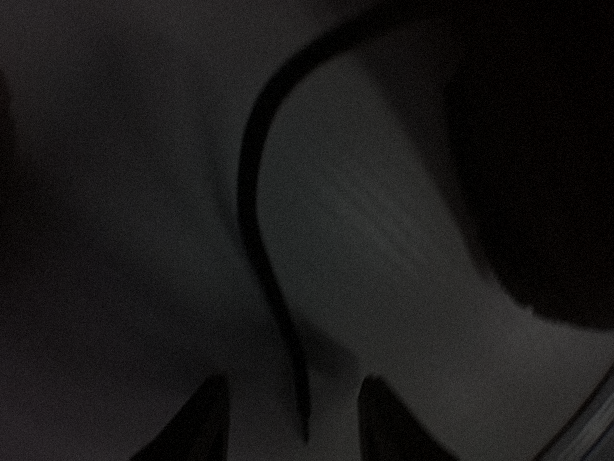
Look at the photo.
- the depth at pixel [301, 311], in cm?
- Estimated at 9.2 cm.
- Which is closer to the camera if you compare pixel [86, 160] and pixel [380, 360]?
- Pixel [86, 160] is closer.
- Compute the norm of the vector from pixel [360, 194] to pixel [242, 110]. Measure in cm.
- I get 3.8 cm.
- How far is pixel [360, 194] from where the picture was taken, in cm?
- 8.8 cm, roughly.
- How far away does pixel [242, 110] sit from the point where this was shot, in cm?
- Its depth is about 7.9 cm.
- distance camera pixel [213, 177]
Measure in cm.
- Pixel [213, 177] sits about 8.1 cm away.
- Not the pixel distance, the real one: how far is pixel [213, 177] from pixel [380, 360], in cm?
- I get 7.8 cm.
